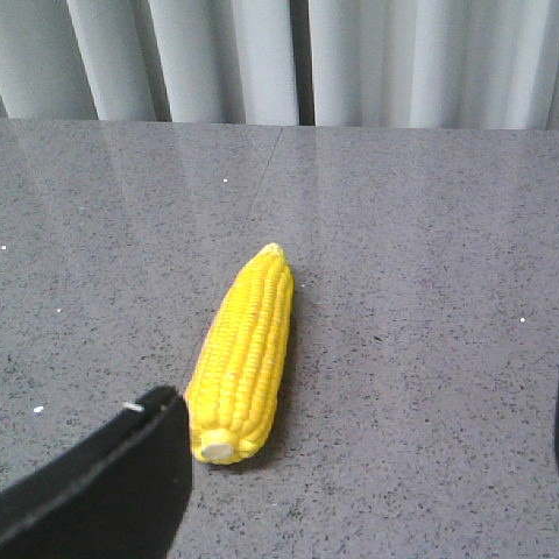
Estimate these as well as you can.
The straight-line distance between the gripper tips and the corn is 196 mm.
